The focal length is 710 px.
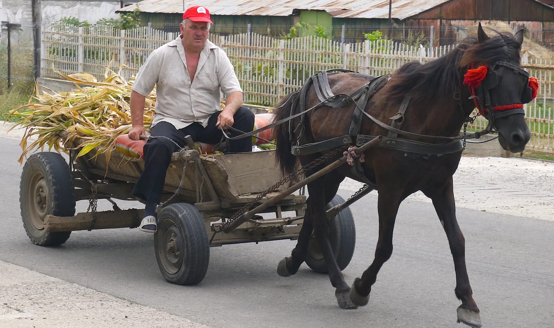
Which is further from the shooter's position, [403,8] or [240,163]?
[403,8]

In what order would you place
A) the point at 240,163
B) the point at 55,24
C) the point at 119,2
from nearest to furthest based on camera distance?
the point at 240,163 < the point at 55,24 < the point at 119,2

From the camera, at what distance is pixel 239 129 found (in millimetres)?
5535

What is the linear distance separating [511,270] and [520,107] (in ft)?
7.50

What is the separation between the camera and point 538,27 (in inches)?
1016

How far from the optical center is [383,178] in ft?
14.5

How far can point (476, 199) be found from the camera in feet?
28.7

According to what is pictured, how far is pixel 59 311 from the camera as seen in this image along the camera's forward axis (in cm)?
450

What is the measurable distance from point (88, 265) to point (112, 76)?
2054 mm

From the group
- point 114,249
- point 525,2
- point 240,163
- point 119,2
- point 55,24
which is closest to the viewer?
point 240,163

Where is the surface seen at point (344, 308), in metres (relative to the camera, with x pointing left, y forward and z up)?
(-0.46, 4.75, -0.97)

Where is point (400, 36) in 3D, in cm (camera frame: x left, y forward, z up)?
(-395, 2262, 407)

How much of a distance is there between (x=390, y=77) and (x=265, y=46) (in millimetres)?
11374

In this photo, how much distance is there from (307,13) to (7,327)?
2132 centimetres

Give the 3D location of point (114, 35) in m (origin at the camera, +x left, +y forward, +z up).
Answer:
(4.42, 19.19, 3.49)

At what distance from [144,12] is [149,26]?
1055cm

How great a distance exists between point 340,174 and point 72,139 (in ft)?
8.04

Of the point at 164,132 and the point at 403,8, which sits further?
the point at 403,8

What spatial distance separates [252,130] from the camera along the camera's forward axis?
5.67m

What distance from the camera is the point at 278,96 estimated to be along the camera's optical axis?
15.5m

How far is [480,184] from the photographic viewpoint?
31.7ft

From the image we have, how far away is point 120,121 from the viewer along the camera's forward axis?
609 cm

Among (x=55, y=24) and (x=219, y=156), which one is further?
(x=55, y=24)
